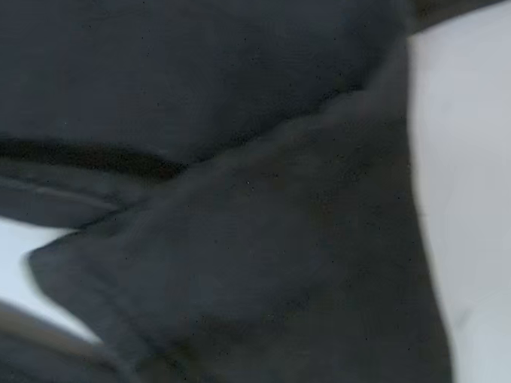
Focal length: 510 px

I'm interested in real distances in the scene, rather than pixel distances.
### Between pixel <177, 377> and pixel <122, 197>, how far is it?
7 centimeters

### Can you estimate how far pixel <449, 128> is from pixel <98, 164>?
17 centimeters

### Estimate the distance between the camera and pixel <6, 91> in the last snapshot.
19 centimeters

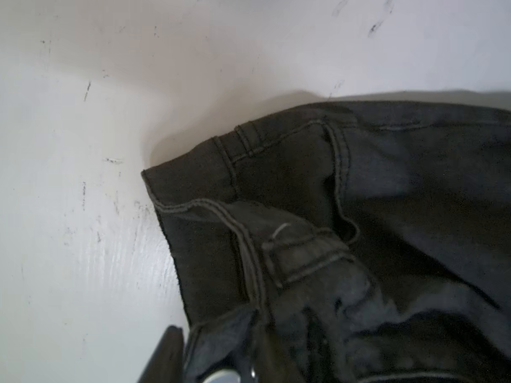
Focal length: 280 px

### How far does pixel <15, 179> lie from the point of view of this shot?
18 centimeters

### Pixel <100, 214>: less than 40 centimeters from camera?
yep

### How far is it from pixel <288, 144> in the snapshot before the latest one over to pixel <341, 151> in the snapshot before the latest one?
3 centimeters

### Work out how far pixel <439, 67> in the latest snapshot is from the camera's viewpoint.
18 centimeters

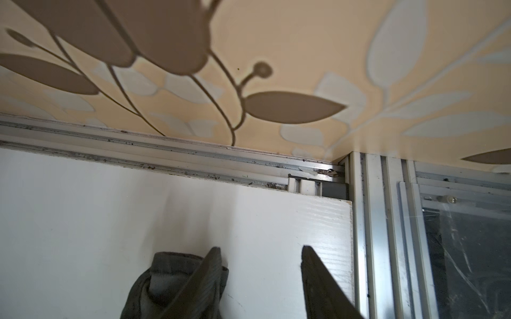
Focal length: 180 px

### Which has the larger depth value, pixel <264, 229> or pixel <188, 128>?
pixel <188, 128>

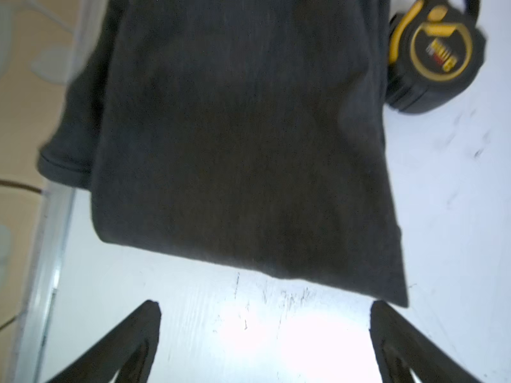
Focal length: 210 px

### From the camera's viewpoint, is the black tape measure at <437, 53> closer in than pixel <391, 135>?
yep

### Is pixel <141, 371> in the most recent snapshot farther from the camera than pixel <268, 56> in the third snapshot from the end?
nope

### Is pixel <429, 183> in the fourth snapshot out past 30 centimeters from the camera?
nope

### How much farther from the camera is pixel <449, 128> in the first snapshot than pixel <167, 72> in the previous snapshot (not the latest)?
8 centimeters

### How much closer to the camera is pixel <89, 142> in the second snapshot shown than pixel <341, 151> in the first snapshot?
5 centimeters

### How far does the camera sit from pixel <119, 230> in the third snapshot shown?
23 centimeters

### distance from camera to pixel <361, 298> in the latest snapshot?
17 centimeters

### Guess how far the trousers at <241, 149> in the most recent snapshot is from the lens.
14 centimeters

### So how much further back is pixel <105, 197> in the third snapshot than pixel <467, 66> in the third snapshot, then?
11 centimeters

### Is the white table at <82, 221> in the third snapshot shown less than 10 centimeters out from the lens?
nope

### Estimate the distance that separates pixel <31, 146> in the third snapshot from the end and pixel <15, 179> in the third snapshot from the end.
3 centimeters

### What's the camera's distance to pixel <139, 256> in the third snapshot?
22 centimeters

